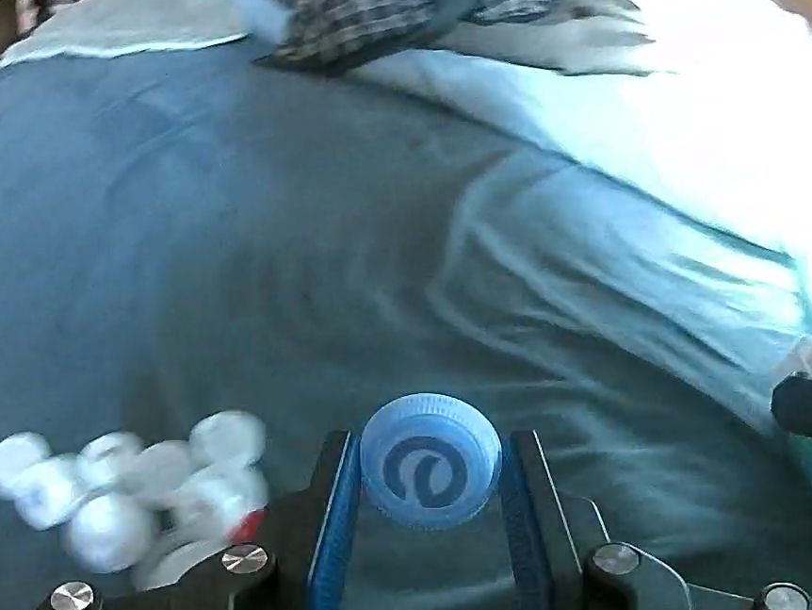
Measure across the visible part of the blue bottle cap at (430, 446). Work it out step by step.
Real span ≈ 2.9 cm
Opposite edges: (430, 393), (430, 528)
Apparent span = 528 − 393 = 135 px
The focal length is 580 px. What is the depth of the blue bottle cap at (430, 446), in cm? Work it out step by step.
Depth = focal length × real span / apparent span = 580 × 2.9 / 135 = 12.5 cm
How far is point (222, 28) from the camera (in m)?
0.828
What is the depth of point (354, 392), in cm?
32.5
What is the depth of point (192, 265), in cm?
38.4
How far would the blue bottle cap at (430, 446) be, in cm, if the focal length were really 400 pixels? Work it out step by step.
Depth = focal length × real span / apparent span = 400 × 2.9 / 135 = 8.6 cm
